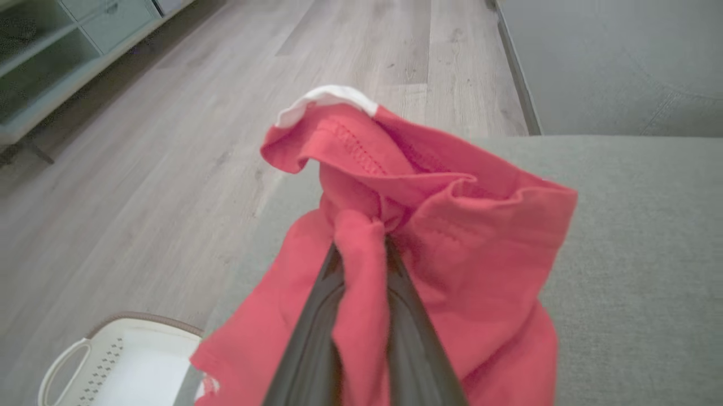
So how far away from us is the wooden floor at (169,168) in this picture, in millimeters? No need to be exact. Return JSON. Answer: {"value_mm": 935}
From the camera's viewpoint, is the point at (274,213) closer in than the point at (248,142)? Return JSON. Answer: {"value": true}
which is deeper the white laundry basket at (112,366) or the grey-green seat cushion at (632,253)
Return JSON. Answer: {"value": "white laundry basket"}
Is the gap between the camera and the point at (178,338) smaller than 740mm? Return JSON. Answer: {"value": true}
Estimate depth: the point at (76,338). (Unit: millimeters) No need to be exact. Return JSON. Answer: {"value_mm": 626}
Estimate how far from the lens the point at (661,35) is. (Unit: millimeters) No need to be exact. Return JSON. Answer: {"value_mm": 376}
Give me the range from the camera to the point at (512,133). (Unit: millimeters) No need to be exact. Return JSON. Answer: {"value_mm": 785}
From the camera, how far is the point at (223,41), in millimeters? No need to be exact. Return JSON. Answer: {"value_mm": 1521}
